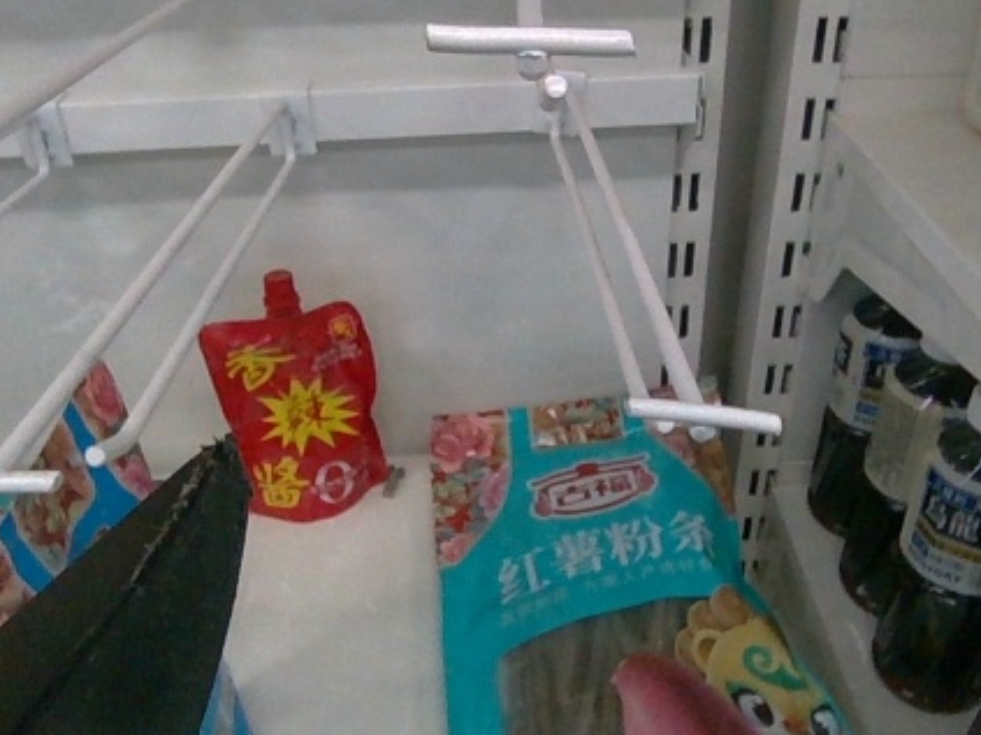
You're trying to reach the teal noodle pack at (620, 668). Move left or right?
Right, I think.
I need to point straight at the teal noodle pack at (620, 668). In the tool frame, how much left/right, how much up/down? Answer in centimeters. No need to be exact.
Move the gripper 3cm right and 33cm down.
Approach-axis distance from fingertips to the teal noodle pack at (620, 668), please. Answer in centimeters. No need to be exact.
Something like 22cm.
